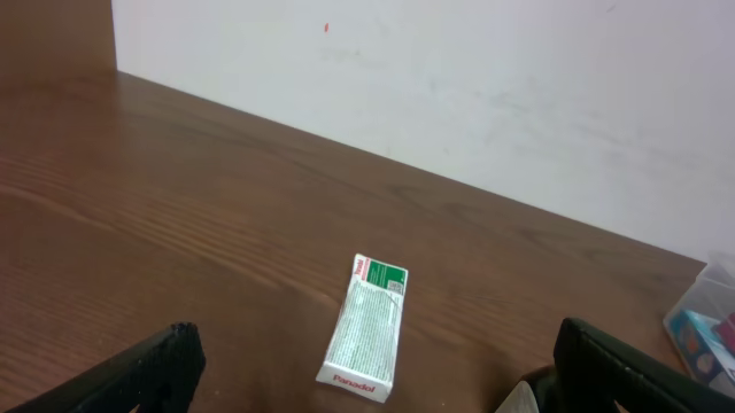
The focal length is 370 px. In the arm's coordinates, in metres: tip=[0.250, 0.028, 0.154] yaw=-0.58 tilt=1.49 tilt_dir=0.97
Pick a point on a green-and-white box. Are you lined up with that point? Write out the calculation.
Green-and-white box: at (358, 367)
Going straight down, the gripper lands: below the picture
Gap right in the picture ~ 0.032 m
Gap up in the picture ~ 0.094 m
Picture right, in the arm's axes = (cos(yaw), sin(yaw)) = (cos(-0.58), sin(-0.58)) = (0.836, -0.548)
Picture up, in the arm's axes = (-sin(yaw), cos(yaw)) = (0.548, 0.836)
Move = gap right * picture right + gap up * picture up = 0.032 * (0.836, -0.548) + 0.094 * (0.548, 0.836) = (0.078, 0.061) m
Target = tip + move = (0.250, 0.028) + (0.078, 0.061) = (0.328, 0.089) m
Length of the move = sqrt(0.078**2 + 0.061**2) = 0.099 m
Lined up (within 0.02 m)? 0.099 >= 0.02, so no
